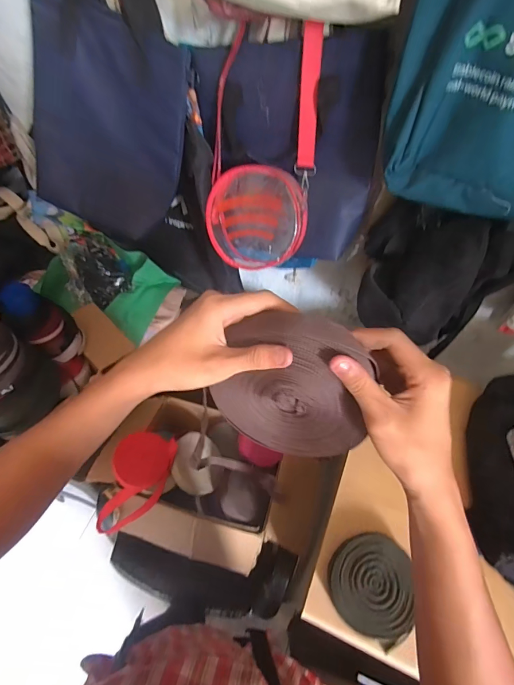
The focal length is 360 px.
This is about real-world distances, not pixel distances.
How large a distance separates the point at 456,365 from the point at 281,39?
3.222ft

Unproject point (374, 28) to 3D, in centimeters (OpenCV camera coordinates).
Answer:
(17.9, -47.8, 55.0)

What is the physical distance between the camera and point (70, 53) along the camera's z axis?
2.317 feet

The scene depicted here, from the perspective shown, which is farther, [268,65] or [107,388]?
[268,65]

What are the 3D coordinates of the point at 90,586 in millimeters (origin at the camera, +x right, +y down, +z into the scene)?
(-445, 654, 970)

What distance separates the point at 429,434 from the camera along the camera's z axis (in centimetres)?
25.3

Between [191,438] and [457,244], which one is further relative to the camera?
[191,438]

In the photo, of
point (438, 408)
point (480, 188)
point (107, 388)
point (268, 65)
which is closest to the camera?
point (438, 408)

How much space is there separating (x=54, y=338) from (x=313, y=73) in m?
0.76

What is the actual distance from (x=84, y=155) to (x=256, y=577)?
111.4 cm

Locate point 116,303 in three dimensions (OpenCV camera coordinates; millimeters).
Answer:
(-415, -116, 1067)

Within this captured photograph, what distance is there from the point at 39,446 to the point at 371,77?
704 millimetres

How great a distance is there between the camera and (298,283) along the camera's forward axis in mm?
1121

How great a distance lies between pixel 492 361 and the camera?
1.07m

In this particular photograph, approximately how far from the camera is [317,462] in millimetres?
917

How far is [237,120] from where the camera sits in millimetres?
689

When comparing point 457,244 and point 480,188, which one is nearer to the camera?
point 480,188

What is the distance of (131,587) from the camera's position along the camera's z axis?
41.14 inches

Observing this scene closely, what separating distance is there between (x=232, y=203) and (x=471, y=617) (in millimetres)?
757

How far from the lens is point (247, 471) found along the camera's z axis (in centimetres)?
88.3

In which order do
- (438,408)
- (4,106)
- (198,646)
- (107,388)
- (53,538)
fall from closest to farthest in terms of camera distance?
(438,408), (107,388), (198,646), (4,106), (53,538)

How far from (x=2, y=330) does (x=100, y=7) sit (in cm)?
63.5

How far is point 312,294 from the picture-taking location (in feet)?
3.79
